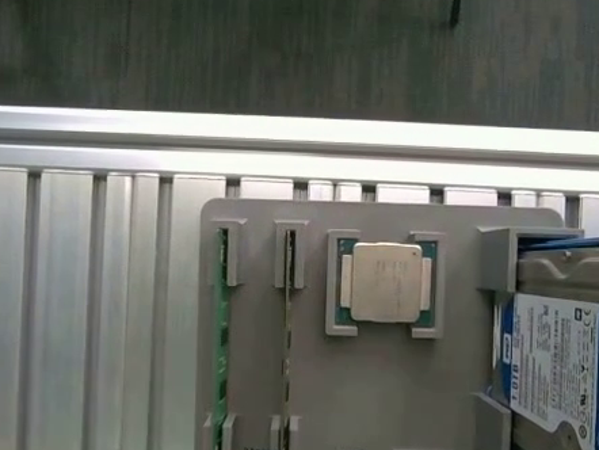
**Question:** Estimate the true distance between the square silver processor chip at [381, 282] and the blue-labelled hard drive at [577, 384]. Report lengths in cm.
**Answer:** 10.9 centimetres

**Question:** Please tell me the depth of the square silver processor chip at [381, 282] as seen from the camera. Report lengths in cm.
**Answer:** 29.2 centimetres

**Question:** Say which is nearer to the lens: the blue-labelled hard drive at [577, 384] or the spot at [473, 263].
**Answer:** the blue-labelled hard drive at [577, 384]

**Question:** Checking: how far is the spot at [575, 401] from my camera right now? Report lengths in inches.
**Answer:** 8.3 inches

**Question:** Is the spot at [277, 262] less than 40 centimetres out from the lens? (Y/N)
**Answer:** Y

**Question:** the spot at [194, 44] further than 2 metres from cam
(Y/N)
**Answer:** N

